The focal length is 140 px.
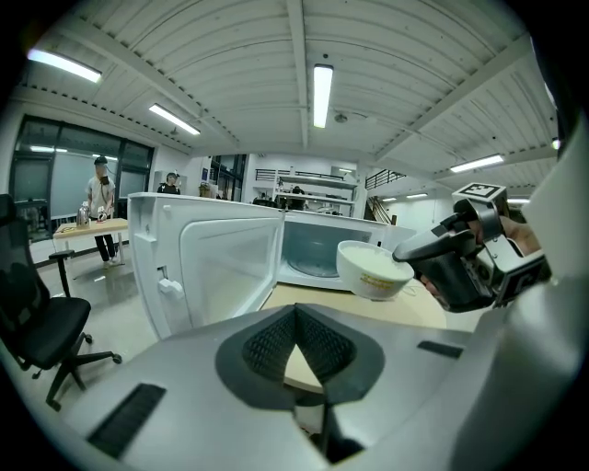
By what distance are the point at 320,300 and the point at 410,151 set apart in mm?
3961

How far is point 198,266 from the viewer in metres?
0.137

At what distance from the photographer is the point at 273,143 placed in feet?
11.135

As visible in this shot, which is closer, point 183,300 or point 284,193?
point 183,300

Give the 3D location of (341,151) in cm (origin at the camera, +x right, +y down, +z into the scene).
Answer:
(127.2, -220.7, 324.3)

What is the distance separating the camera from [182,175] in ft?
11.064

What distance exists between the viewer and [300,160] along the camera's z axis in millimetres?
4956

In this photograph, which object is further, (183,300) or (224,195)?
(224,195)

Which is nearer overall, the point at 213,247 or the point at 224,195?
the point at 213,247

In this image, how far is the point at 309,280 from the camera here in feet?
1.500

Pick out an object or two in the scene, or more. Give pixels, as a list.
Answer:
- person [99,199]
- bowl [372,268]

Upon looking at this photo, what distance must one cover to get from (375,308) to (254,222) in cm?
43.3

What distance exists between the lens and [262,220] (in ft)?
0.973

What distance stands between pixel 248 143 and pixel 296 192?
2020mm

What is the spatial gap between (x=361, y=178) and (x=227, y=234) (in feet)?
12.261

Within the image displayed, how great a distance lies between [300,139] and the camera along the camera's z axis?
3.095 m

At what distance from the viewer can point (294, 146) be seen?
132.22 inches

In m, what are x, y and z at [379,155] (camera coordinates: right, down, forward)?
(2.164, -2.019, 2.904)
